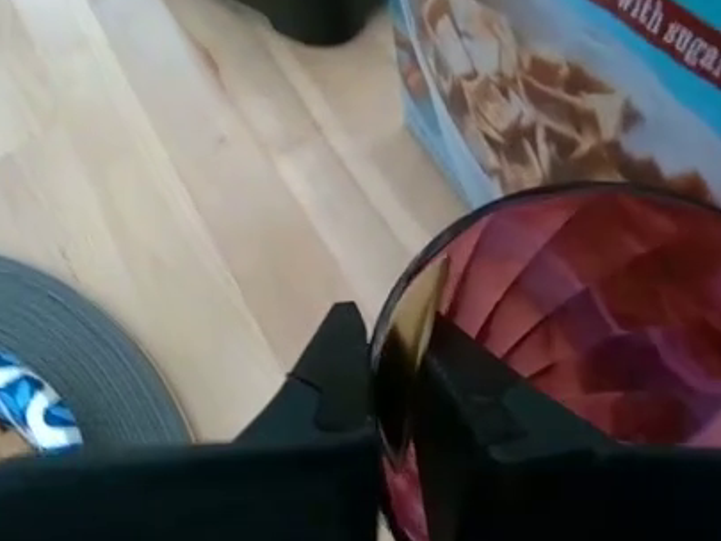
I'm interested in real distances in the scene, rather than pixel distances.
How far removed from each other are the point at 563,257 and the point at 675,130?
3.7 cm

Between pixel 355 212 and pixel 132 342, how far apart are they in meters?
0.129

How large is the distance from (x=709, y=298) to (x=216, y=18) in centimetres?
33.3

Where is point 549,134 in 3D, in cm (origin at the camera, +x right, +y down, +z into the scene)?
(5.6, -4.1, 17.4)

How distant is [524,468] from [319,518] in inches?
0.74

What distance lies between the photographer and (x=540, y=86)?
16.4cm

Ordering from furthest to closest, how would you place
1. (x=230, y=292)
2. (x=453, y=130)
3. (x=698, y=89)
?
(x=230, y=292) > (x=453, y=130) > (x=698, y=89)

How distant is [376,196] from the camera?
0.302m

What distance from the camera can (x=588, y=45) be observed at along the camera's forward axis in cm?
13.8

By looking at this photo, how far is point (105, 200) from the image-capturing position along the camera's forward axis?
0.315 meters

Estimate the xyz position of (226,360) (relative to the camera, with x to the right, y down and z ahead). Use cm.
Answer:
(-6.4, 4.3, 27.5)

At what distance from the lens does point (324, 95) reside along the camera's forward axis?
330 mm

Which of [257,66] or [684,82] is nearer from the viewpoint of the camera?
[684,82]

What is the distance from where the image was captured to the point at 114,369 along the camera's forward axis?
0.273m

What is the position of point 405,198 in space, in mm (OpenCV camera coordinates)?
(23, -38, 300)

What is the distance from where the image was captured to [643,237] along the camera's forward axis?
0.434ft

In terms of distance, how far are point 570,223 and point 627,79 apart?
1.42 inches

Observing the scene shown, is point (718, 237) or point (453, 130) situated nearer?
point (718, 237)

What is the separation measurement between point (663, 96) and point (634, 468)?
0.115 metres

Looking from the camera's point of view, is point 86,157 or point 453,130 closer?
point 453,130

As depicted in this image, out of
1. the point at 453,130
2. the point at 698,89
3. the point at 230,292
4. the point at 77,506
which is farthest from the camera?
the point at 230,292

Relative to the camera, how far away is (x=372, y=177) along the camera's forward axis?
1.006 ft

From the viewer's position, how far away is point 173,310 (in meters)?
0.287
